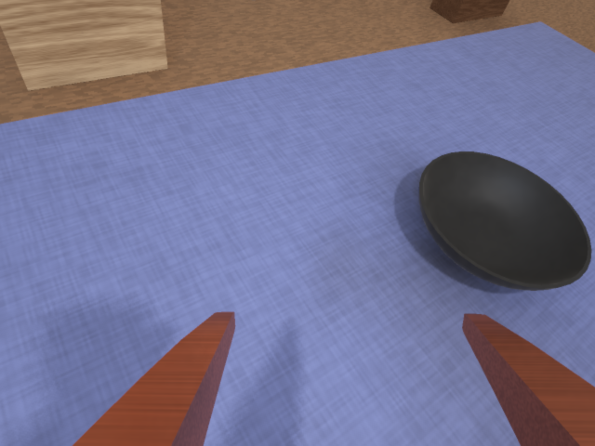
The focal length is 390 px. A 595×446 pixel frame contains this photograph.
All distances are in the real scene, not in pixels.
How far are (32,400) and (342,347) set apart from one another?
18.1 cm

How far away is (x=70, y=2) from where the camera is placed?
4.303ft

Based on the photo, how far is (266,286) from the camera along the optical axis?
281 millimetres

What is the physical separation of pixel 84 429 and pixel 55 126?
10.18 inches

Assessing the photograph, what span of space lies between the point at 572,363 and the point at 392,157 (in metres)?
0.231

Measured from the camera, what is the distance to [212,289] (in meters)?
0.273

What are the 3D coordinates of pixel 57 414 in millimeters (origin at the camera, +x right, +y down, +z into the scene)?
(-129, 104, 213)

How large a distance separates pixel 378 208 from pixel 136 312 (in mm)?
213

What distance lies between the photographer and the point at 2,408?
0.692 ft

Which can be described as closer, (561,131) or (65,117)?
(65,117)

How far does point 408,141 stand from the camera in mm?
418

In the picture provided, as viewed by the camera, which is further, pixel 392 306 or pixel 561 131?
pixel 561 131

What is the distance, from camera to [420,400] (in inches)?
9.70

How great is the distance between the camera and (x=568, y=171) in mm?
431

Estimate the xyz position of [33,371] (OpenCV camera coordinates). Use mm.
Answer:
(-150, 84, 224)

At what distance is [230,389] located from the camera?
23.4 centimetres
